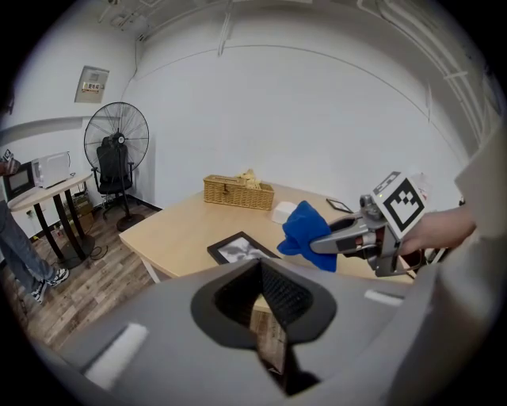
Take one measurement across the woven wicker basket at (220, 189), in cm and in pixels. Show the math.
Physical size: about 29.2 cm
Opposite edges: (204, 187), (272, 196)
Size in the image = sqrt((272 - 204)^2 + (196 - 187)^2) = 69 px
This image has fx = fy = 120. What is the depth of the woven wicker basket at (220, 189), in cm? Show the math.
Depth = focal length * physical size / size in the image = 120 * 29.2 / 69 = 50.8 cm
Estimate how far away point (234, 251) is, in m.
0.26
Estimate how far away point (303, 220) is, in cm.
19.6
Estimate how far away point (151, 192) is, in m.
1.49
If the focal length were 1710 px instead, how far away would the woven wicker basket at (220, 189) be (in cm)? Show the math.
Depth = focal length * physical size / size in the image = 1710 * 29.2 / 69 = 723.7 cm
